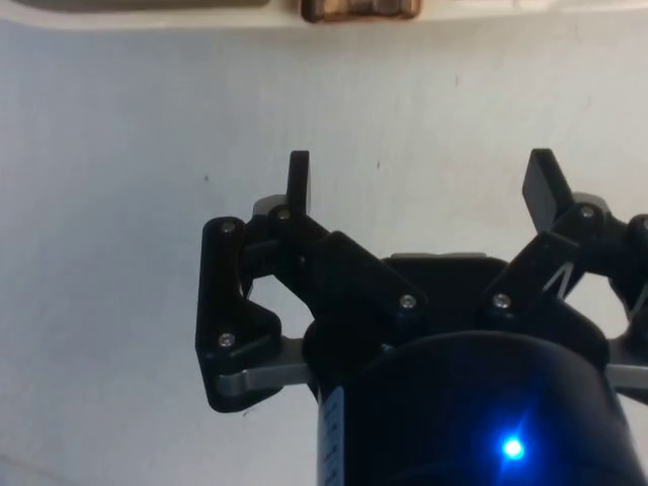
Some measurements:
Does the camera see point 275,117 from a shorter distance than point 60,414?
yep
How far is point 12,469 from point 275,117, in cm?
The distance is about 42.0 cm.
Which object lies further away from the lens, point 593,28 or point 25,271?
Probably point 25,271.
